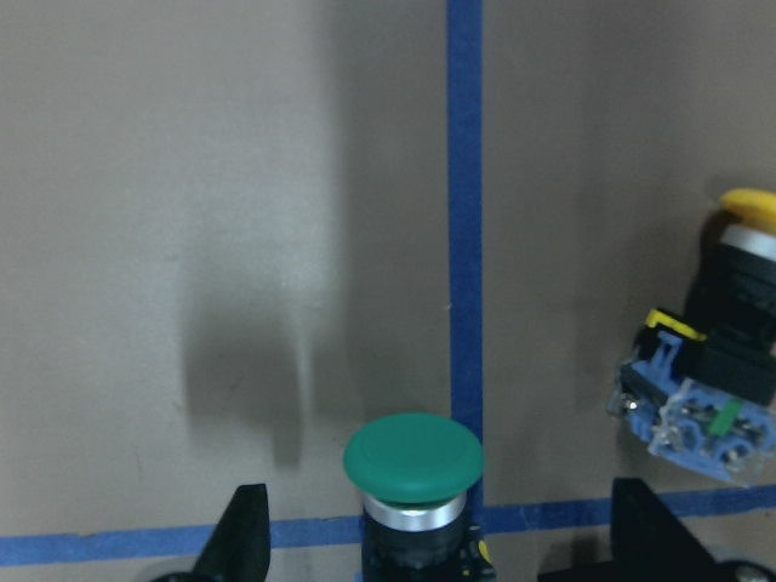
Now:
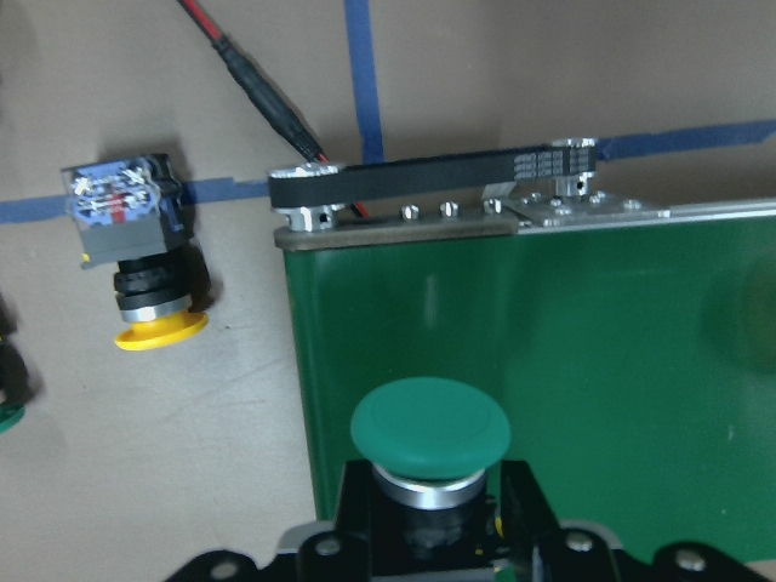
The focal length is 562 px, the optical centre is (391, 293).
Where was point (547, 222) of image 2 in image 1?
out of view
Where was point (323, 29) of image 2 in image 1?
out of view
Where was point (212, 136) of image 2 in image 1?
out of view
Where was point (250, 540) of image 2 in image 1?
out of view
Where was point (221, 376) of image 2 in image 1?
out of view
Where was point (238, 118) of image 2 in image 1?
out of view
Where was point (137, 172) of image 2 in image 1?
out of view
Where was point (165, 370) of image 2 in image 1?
out of view
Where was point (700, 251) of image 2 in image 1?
out of view
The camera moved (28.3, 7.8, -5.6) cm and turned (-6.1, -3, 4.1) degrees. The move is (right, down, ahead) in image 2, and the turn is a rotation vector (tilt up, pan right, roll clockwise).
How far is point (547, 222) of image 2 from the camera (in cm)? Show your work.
In image 1: out of view, so can't triangulate
Depth by eye ≈ 19.1 cm
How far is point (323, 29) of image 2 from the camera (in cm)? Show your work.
In image 1: out of view, so can't triangulate
Depth by eye ≈ 23.3 cm
